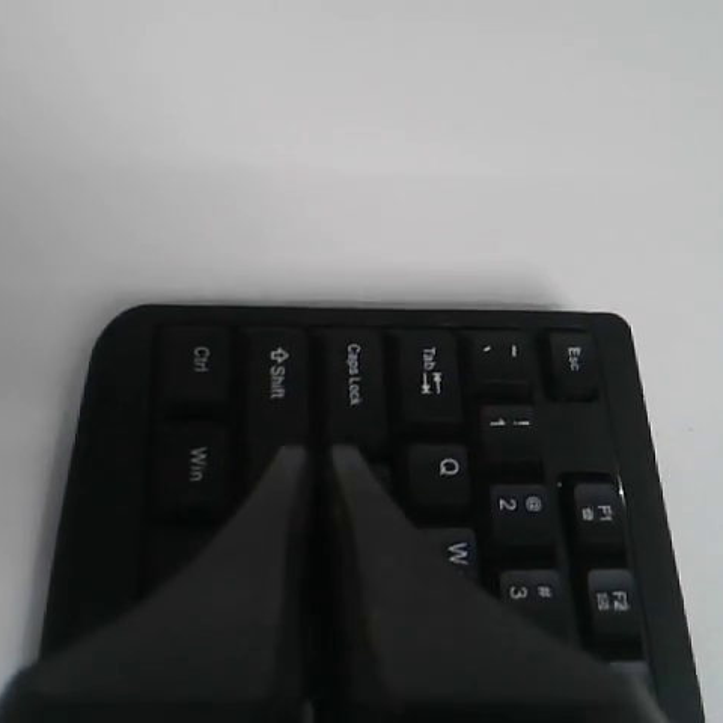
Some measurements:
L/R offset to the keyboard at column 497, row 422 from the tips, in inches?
right 1.8 inches

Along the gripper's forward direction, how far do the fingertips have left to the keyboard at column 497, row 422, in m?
0.060 metres

